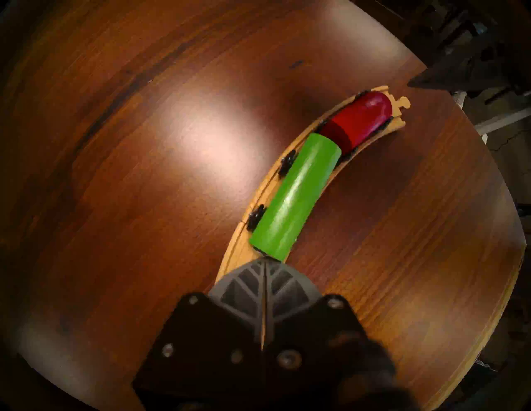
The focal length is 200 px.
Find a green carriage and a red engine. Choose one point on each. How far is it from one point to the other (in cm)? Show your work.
Green carriage: at (296, 195), depth ≈ 10.8 cm
Red engine: at (359, 121), depth ≈ 11.4 cm
Difference across the image ≈ 5.9 cm
Depth difference = 11.4 − 10.8 = 0.6 cm
Distance = √(difference across the image² + depth difference²) = √(5.9² + 0.6²) = 5.9 cm
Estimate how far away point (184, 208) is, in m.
0.142
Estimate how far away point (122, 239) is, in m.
0.136
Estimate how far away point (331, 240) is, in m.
0.152
